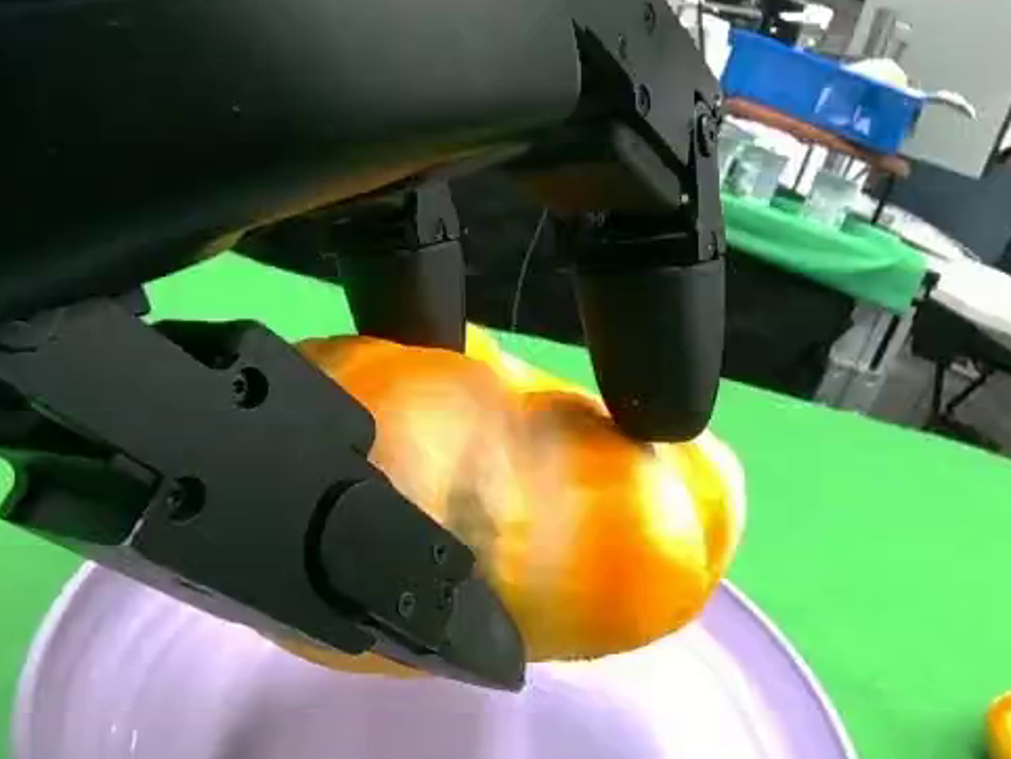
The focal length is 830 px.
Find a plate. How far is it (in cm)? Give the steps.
Pixel: (168, 730)
Edges: (15, 706), (829, 706)
Span in pixels = 829 - 15 = 814 px
Actual span ≈ 19.4 cm
Depth = focal length * actual span / span in pixels = 830 * 19.4 / 814 = 19.8 cm
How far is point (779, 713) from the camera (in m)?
0.238
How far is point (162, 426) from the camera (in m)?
0.078
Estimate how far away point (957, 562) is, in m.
0.416
